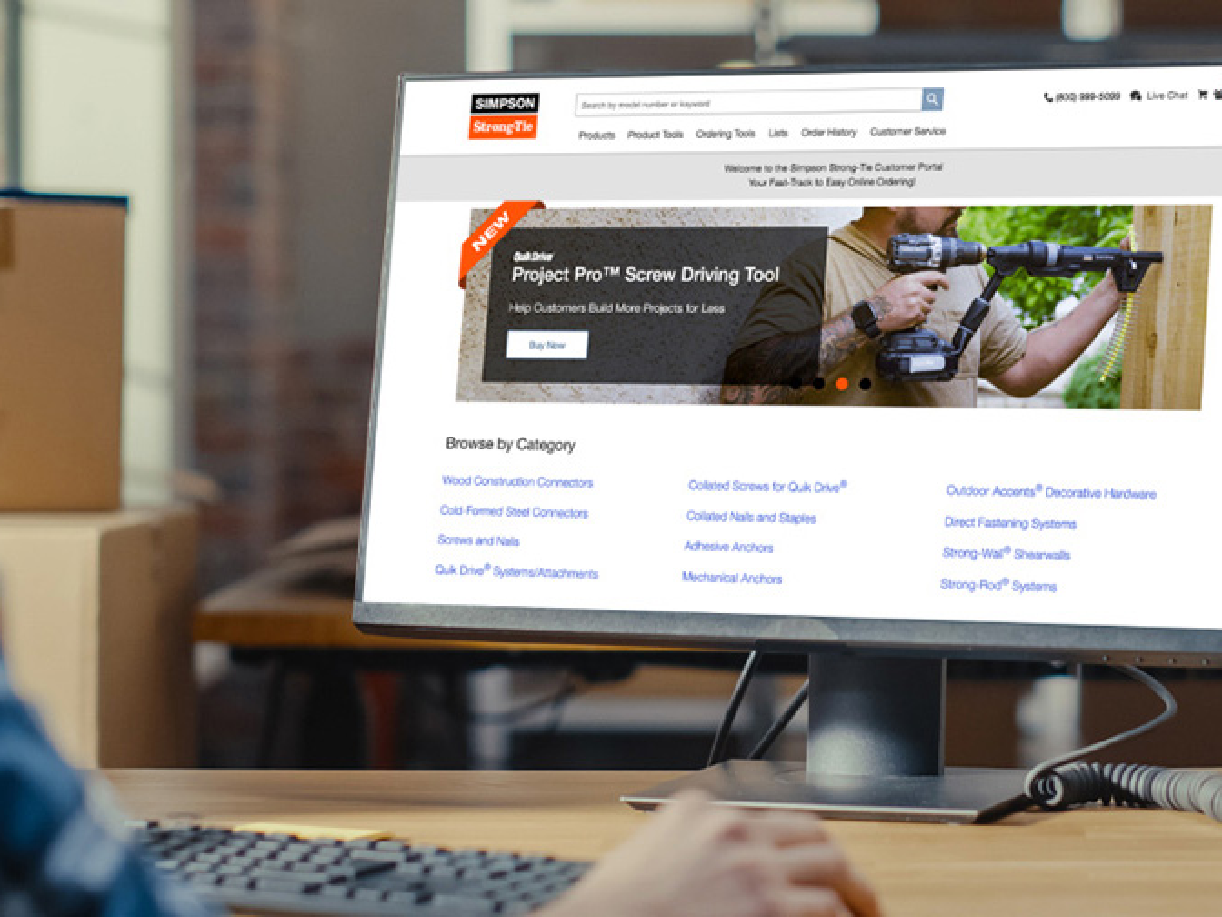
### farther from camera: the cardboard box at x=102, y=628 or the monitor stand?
the cardboard box

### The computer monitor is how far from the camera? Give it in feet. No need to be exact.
5 feet

